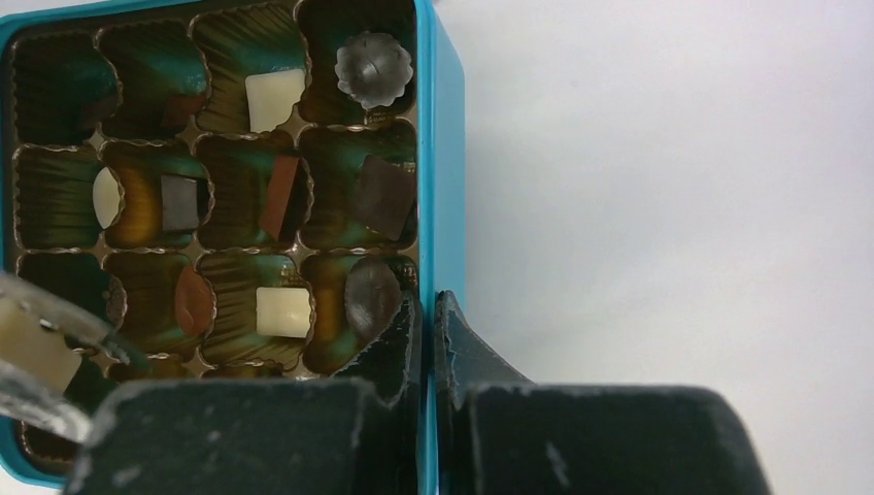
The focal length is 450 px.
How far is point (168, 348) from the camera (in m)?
0.188
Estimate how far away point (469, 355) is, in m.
0.089
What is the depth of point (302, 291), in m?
0.192
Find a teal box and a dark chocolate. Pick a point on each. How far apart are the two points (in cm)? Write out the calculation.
Teal box: at (77, 74), depth: about 18.8 cm
Dark chocolate: at (383, 195), depth: about 18.1 cm
Gap in the image plane: about 14.2 cm
Depth gap = 18.8 - 18.1 = 0.7 cm
Distance = sqrt(gap in the image plane^2 + depth gap^2) = sqrt(14.2^2 + 0.7^2) = 14.2 cm
